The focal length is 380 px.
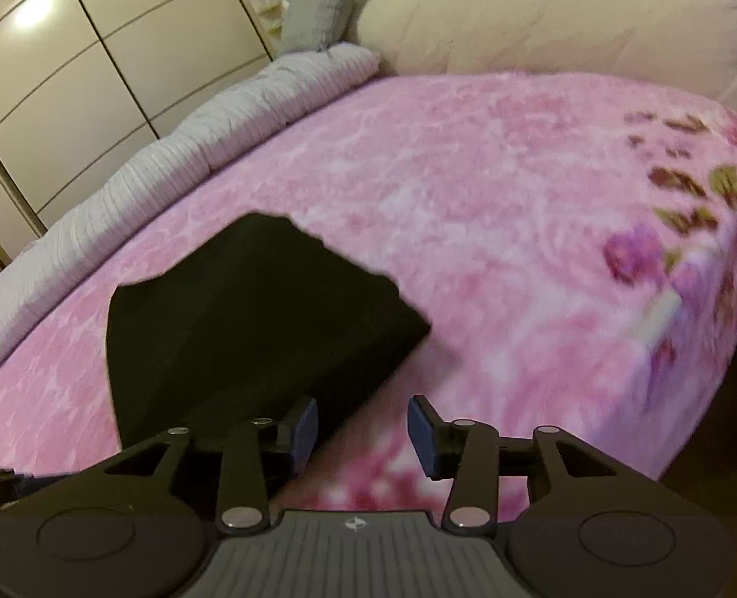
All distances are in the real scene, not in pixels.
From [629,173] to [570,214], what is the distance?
0.307 feet

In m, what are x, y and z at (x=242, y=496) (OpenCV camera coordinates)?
(-0.023, 0.036, 0.061)

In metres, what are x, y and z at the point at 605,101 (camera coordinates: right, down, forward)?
(0.326, -0.274, 0.406)

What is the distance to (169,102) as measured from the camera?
1.730m

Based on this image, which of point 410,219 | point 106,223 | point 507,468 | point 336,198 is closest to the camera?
point 507,468

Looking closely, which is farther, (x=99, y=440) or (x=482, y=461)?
(x=99, y=440)

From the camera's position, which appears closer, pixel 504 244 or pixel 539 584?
pixel 539 584

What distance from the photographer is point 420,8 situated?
731 millimetres

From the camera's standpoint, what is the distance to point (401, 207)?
389mm

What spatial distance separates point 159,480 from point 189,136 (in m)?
0.971

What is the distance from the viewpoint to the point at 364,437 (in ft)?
0.678

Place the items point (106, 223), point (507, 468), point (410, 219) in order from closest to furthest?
point (507, 468)
point (410, 219)
point (106, 223)

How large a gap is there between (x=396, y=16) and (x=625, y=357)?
991 mm

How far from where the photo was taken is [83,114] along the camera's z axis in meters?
1.496

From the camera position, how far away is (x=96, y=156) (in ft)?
5.386

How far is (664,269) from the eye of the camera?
206 millimetres

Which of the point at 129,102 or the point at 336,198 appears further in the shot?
the point at 129,102

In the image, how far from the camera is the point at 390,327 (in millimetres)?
195

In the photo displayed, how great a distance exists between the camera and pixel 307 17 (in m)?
0.943

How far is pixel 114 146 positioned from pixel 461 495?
7.604 ft

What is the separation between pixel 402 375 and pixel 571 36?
2.130 ft

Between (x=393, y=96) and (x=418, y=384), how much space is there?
0.728 m

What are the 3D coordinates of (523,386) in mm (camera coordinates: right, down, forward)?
(85, 47, 195)
